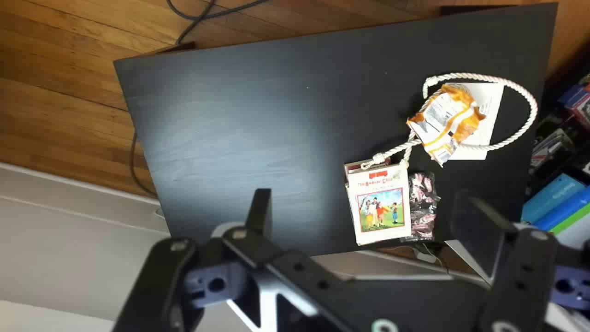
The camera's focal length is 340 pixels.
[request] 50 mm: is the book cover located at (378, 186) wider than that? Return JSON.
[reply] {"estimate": true}
